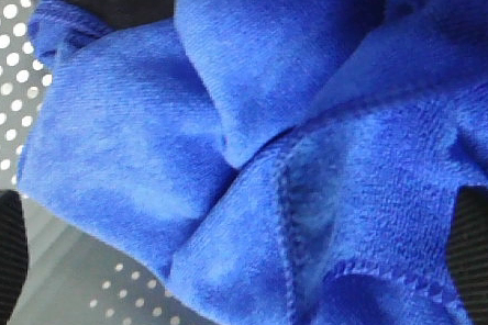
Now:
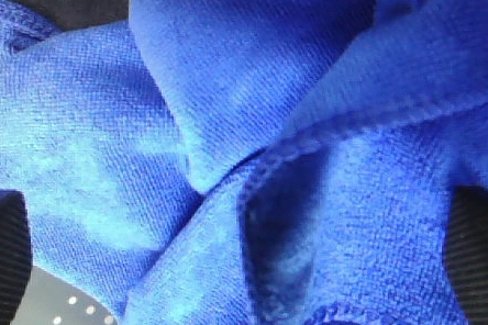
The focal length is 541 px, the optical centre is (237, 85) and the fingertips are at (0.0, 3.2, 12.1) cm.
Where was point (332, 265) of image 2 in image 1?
[350, 226]
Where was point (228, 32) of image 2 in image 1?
[260, 30]
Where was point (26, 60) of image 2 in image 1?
[87, 56]
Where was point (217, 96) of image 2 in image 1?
[250, 84]
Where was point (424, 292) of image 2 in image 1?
[428, 248]
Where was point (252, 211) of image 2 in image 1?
[284, 176]
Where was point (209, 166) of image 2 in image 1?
[243, 144]
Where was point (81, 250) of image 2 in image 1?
[130, 220]
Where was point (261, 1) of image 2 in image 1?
[287, 4]
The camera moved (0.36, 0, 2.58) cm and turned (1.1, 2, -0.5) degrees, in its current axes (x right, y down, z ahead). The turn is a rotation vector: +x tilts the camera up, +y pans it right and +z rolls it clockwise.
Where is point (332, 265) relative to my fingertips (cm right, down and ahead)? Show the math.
In image 1: (350, 226)
Lens distortion: small
With the camera's turn undone = (350, 226) rotated by (-1.1, -2, 0.5) degrees = (330, 237)
Shift in y = 237 - 265 = -28 px
Pixels from centre = 237 - 85 = 152 px
Depth = (focal length * move down - pixels from centre * move ahead) / shift = (541 * 0 - 152 * 2.58) / (-28) = (0 - 392.16) / (-28) = -392.16 / (-28) = 14.0 cm
Right of the camera = (x - centre x) * depth / focal length = (332 - 237) * 14.0 / 541 = 2.5 cm
Down from the camera = (y - centre y) * depth / focal length = (265 - 85) * 14.0 / 541 = 4.7 cm
Offset = (right, down, depth) - fingertips = (2.5, 4.7, 14.0) - (0.0, 3.2, 12.1) = (2.5, 1.5, 1.9) cm
Between the fingers? no
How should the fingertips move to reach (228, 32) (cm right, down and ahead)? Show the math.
In image 1: (260, 30)
Lens distortion: small
With the camera's turn undone = (260, 30) rotated by (-1.1, -2, 0.5) degrees = (242, 41)
Shift in x = 242 - 228 = 14 px
Pixels from centre = 242 - 237 = 5 px
Depth = (focal length * move right - pixels from centre * move ahead) / shift = (541 * 0.36 - 5 * 2.58) / 14 = (194.76 - 12.9) / 14 = 181.86 / 14 = 13.0 cm
Right of the camera = (x - centre x) * depth / focal length = (228 - 237) * 13.0 / 541 = -0.2 cm
Down from the camera = (y - centre y) * depth / focal length = (32 - 85) * 13.0 / 541 = -1.3 cm
Offset = (right, down, depth) - fingertips = (-0.2, -1.3, 13.0) - (0.0, 3.2, 12.1) = (-0.2, -4.5, 0.9) cm
Between the fingers? no
